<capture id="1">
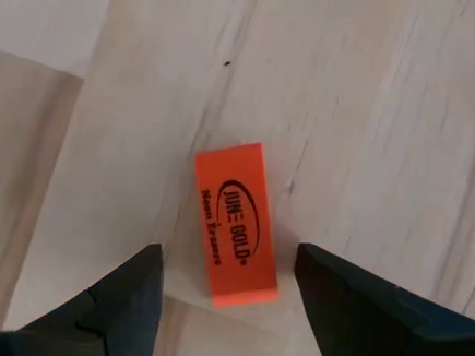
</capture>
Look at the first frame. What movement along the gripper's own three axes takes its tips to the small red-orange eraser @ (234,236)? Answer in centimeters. 0.2 cm to the left, 1.2 cm up, 0.9 cm back.
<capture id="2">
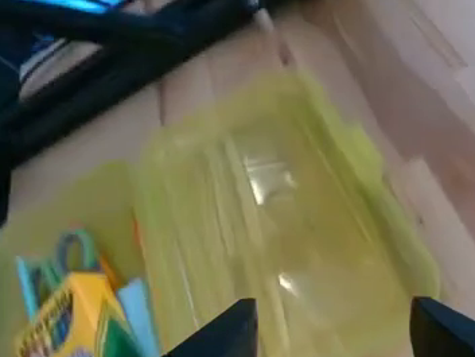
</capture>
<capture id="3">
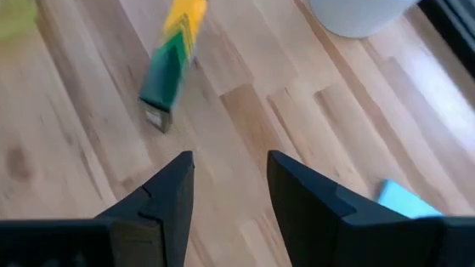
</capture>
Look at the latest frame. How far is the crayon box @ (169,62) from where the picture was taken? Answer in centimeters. 20.6 cm.
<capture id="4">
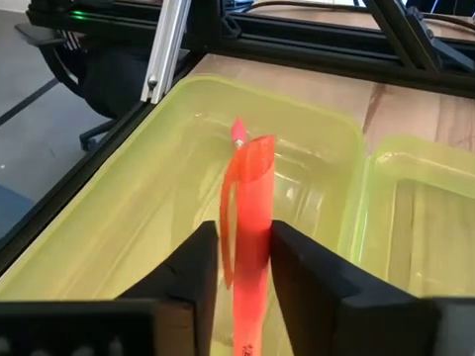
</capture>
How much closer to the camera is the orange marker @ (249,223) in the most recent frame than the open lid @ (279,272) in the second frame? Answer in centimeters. 17.8 cm.
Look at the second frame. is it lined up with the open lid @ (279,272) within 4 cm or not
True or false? False.
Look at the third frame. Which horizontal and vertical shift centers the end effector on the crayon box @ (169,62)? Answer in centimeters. 4.0 cm to the left, 1.9 cm up.
